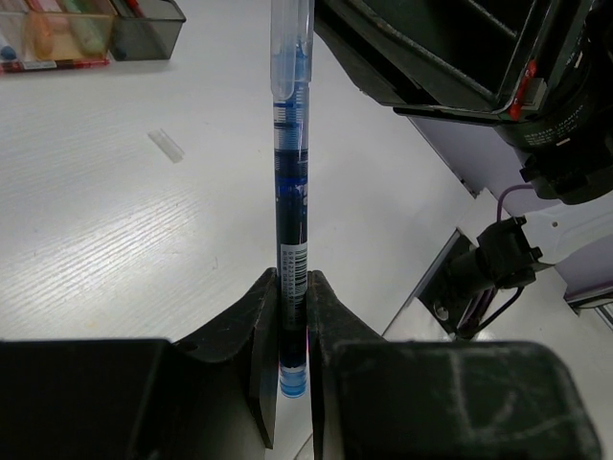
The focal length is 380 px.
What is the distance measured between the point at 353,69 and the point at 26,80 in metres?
0.402

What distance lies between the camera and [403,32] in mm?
103

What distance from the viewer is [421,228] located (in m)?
0.619

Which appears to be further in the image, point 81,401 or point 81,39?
point 81,39

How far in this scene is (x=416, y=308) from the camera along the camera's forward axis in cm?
52.5

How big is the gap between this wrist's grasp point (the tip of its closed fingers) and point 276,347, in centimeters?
3.3

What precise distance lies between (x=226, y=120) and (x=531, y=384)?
1.659 feet

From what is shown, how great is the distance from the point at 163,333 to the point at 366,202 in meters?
0.349

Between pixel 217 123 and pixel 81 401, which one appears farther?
pixel 217 123

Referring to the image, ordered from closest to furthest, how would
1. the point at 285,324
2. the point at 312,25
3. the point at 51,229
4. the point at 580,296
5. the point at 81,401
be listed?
the point at 81,401 → the point at 312,25 → the point at 285,324 → the point at 51,229 → the point at 580,296

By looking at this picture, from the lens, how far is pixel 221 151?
46.5 centimetres

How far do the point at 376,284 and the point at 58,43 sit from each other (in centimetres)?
45.8

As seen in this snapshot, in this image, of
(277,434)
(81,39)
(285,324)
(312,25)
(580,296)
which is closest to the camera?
(312,25)

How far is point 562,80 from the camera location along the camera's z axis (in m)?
0.172

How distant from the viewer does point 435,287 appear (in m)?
0.564

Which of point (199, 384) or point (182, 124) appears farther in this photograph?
point (182, 124)

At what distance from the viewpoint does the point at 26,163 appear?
0.339 meters

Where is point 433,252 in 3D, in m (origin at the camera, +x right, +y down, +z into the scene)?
(0.201, 0.028, 0.606)

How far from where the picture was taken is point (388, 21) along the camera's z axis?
0.100 metres

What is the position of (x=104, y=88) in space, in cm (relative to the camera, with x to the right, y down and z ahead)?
(-22.9, -16.4, 41.6)

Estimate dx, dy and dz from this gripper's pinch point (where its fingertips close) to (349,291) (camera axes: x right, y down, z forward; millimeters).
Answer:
(57, 55, 327)

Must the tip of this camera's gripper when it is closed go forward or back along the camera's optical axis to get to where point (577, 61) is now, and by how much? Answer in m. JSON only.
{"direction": "forward", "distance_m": 0.025}

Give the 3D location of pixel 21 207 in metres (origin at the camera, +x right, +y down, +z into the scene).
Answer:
(-0.250, -0.024, 0.322)

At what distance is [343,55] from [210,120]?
1.304 feet

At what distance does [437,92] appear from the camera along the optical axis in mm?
119

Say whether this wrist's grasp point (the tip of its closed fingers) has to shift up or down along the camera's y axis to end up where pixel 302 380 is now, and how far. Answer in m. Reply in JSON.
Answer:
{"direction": "down", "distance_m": 0.034}

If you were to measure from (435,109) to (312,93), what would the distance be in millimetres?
521
